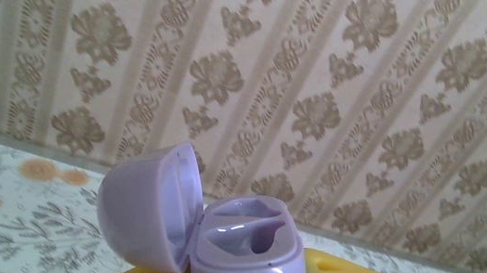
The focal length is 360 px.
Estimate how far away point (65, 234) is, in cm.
36.3
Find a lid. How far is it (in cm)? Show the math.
Position in the image: (150, 198)
Opposite edges: (140, 157), (165, 271)
Span in pixels = √((165 − 140)² + (271 − 157)²) = 117 px
Actual span ≈ 2.3 cm
Depth = focal length × actual span ÷ span in pixels = 360 × 2.3 ÷ 117 = 7.1 cm
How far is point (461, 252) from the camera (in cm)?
63.1
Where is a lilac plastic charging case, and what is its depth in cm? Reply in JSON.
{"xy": [240, 245], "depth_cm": 7.4}
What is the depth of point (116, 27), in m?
0.41
